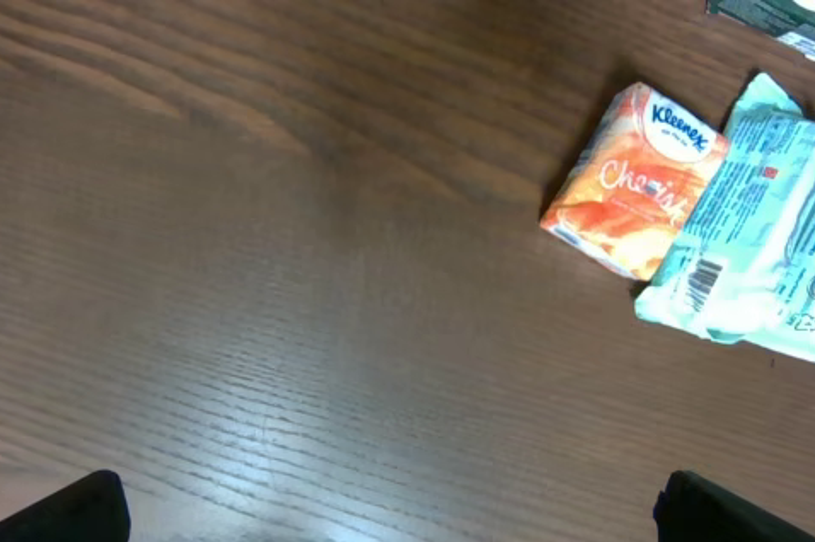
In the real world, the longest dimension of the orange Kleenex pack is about 7.5 cm.
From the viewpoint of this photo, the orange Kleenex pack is 24.1 cm away.
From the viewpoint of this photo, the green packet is 24.8 cm away.
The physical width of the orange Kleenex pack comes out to 5.3 cm.
